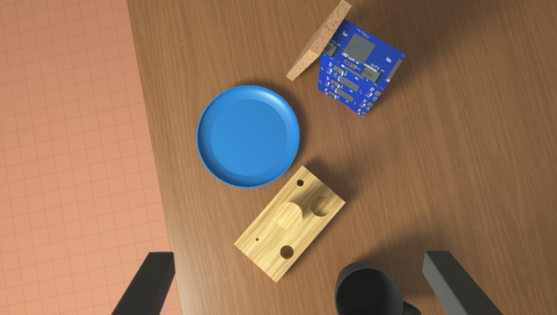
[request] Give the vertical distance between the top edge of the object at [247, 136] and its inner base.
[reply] 11mm
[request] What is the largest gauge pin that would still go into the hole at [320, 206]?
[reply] 27mm
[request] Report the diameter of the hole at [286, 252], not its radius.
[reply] 18mm
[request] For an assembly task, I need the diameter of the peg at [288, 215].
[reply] 31mm
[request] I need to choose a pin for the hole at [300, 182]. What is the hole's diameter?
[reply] 9mm
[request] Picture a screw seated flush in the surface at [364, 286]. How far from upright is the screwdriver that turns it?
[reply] 0°
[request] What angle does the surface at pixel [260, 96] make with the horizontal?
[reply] 20°
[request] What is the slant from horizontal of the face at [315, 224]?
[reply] 0°
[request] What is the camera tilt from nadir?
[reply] 7°
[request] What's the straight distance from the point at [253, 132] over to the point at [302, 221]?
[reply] 139mm
